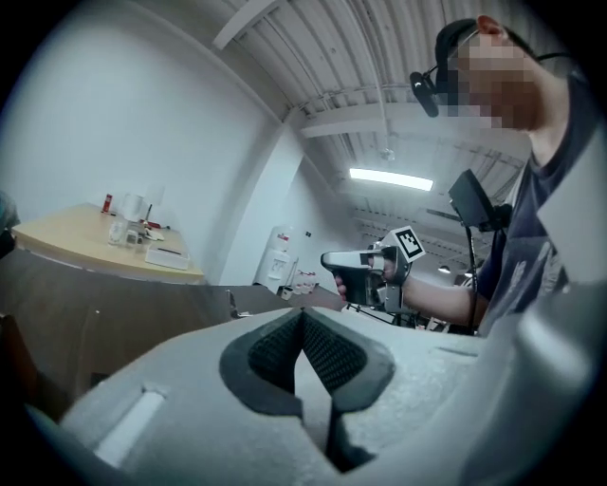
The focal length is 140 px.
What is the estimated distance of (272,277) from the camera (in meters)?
2.166

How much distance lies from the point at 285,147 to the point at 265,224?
3.551 feet

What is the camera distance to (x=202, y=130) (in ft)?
3.547

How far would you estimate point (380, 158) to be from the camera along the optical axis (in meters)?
2.175

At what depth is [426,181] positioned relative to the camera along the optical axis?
1.441 meters

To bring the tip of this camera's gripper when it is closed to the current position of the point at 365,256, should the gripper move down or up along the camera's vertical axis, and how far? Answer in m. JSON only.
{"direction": "up", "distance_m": 0.026}

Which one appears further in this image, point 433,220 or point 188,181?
point 433,220

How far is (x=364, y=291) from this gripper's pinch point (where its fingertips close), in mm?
154

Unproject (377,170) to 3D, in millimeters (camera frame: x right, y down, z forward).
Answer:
(1040, -964, 1757)

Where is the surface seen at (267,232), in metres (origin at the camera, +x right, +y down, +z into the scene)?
(-0.490, -0.102, 1.946)

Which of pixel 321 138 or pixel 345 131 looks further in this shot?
pixel 321 138

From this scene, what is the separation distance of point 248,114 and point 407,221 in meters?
4.913

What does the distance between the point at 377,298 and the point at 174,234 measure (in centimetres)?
158.2

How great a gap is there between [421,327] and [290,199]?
3.230m

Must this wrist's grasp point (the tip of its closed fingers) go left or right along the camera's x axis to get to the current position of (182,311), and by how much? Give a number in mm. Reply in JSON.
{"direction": "left", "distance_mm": 389}

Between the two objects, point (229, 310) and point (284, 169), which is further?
point (284, 169)

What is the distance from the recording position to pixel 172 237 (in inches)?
37.51

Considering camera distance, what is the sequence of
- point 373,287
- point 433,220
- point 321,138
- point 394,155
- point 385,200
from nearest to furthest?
point 373,287, point 394,155, point 321,138, point 433,220, point 385,200

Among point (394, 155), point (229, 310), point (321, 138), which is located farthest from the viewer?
point (321, 138)

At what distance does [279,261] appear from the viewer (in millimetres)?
2196

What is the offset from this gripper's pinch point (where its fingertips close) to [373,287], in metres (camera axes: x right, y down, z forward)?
(0.113, 0.029, 0.118)

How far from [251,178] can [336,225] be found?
309.1cm

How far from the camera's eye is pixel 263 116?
60.28 inches

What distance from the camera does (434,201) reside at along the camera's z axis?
224.2 cm

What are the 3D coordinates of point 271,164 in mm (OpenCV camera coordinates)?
(-398, -943, 1666)

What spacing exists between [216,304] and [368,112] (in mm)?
2198

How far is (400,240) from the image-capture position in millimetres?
219
